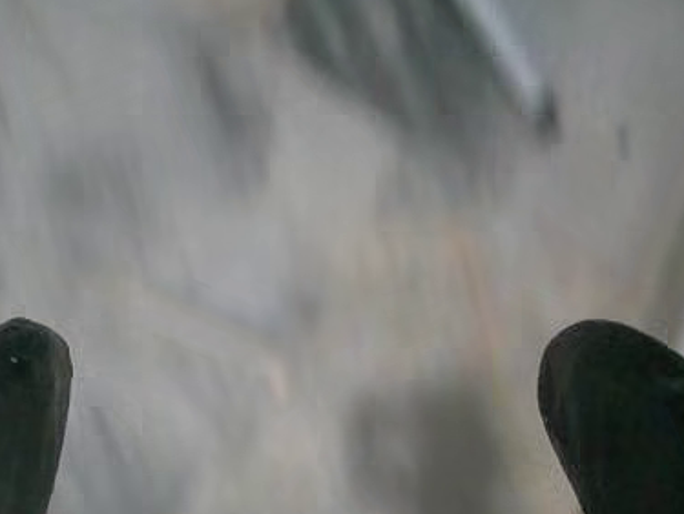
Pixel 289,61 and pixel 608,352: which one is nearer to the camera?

pixel 608,352

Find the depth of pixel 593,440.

about 91mm

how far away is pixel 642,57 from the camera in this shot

about 904mm

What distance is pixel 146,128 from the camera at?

about 800mm

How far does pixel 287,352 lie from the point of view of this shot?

about 721mm

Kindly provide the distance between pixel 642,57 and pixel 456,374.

about 441mm

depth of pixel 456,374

about 743mm

